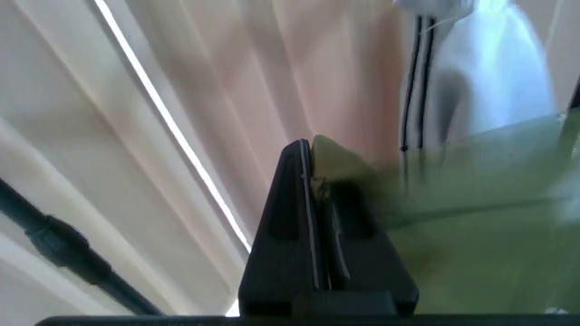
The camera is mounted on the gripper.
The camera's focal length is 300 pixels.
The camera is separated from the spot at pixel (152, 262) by 0.620 m.
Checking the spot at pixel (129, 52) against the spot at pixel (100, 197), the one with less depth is the spot at pixel (129, 52).
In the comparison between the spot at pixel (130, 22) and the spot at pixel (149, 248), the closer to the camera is the spot at pixel (130, 22).
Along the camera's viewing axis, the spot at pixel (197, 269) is 0.694 m out.
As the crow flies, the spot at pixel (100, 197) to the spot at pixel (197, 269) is 0.296 m.
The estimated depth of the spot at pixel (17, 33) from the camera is 0.342 m.
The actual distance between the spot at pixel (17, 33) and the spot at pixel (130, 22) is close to 0.123 m.
